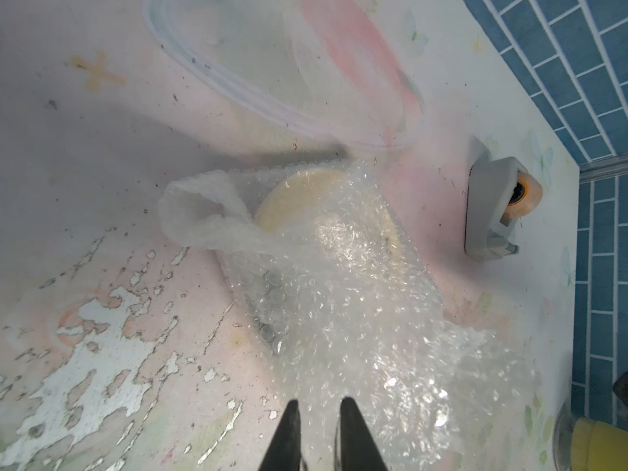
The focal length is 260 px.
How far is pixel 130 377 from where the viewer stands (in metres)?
0.153

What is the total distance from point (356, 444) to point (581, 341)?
0.788 meters

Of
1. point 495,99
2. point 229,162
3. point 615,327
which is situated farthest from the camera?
point 615,327

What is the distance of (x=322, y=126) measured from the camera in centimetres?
22.8

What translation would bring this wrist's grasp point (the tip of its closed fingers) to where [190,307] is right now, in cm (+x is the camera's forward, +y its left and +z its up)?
(7.7, 8.2, 1.1)

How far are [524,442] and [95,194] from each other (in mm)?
602

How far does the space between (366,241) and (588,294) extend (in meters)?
0.705

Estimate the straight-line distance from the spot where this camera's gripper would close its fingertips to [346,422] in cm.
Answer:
1.8

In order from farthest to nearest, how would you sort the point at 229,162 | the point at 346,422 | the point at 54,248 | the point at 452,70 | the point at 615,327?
the point at 615,327 > the point at 452,70 > the point at 229,162 > the point at 54,248 > the point at 346,422

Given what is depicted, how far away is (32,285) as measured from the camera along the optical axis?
0.448 ft

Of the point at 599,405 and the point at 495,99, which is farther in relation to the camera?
the point at 599,405

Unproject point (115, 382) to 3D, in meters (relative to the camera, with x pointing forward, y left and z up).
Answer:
(0.149, 0.111, -0.077)

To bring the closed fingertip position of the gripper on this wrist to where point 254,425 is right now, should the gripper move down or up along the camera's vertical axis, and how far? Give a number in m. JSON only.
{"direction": "down", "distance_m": 0.072}

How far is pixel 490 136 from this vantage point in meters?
0.383

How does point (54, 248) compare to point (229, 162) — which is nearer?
point (54, 248)

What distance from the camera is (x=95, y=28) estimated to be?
0.157m

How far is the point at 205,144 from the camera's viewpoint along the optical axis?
7.13 inches

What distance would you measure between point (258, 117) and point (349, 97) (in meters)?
0.094

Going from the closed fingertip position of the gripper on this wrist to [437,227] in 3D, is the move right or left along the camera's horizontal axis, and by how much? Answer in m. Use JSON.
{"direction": "right", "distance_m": 0.141}

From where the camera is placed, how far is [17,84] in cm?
14.0

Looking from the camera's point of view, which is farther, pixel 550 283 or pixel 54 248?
pixel 550 283

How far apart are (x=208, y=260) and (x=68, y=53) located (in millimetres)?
127

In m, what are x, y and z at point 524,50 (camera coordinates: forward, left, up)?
(0.437, -0.353, 0.288)

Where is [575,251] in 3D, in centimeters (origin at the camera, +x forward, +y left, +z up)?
(55.2, -57.2, -3.2)

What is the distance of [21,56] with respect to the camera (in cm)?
14.2

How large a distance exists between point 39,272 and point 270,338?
0.425 ft

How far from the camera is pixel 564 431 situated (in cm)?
44.3
